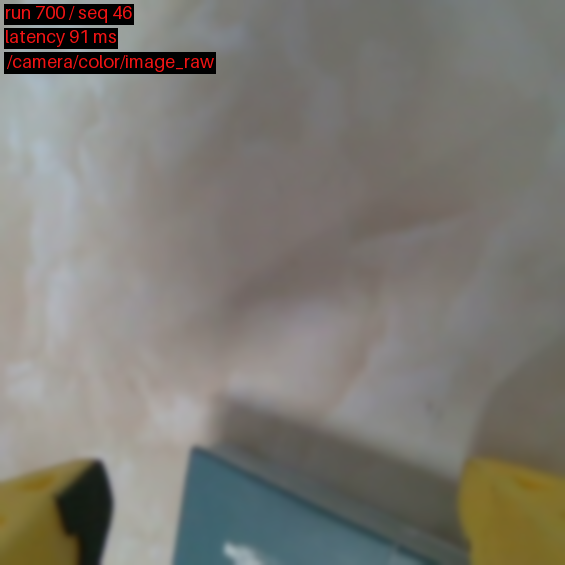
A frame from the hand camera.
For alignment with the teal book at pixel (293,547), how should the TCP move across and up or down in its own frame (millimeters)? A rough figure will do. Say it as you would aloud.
two millimetres right, twenty millimetres down
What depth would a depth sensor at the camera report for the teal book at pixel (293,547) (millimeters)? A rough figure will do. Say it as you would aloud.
one hundred three millimetres
